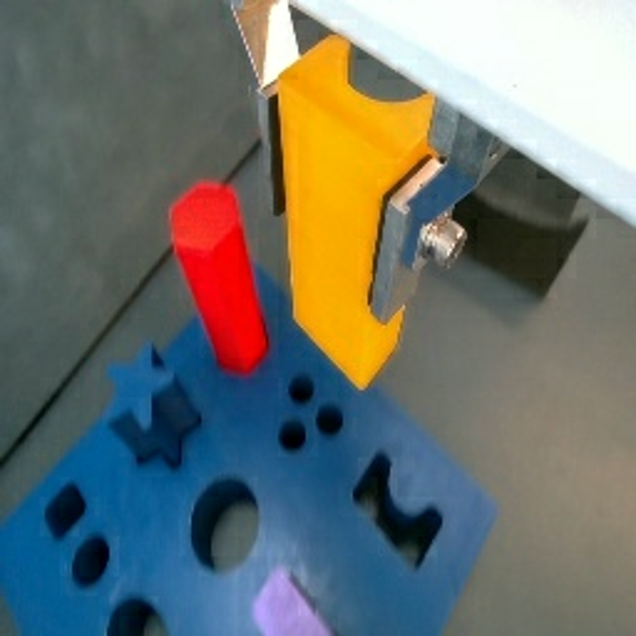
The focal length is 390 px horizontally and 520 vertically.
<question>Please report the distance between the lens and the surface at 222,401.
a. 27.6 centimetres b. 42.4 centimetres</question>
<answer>a. 27.6 centimetres</answer>
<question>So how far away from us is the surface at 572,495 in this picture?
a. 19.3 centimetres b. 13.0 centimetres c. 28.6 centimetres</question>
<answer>c. 28.6 centimetres</answer>
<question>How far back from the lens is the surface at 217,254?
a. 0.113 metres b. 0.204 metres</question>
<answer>b. 0.204 metres</answer>
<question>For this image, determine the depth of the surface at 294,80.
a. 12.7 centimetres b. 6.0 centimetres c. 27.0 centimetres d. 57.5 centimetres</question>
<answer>a. 12.7 centimetres</answer>
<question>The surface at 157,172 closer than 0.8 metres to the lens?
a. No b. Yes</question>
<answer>b. Yes</answer>
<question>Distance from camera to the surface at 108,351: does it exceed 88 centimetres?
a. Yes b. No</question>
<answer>b. No</answer>
